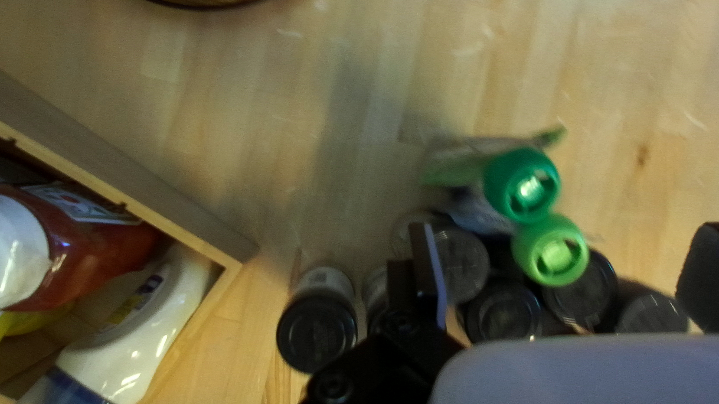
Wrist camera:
the green cap seen at (551, 253) measured width (metres):
0.031
